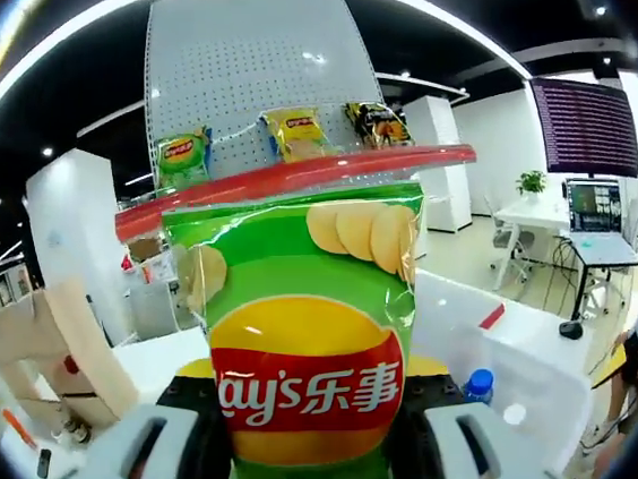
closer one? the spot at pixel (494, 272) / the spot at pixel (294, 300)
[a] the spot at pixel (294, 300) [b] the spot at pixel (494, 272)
[a]
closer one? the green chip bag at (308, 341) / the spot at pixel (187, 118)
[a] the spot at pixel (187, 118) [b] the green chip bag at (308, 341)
[b]
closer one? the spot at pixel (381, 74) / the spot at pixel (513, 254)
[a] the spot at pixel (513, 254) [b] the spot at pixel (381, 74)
[a]
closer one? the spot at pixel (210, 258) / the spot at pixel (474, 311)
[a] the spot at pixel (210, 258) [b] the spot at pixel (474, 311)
[a]
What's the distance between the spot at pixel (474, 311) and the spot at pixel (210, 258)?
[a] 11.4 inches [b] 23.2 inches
[b]
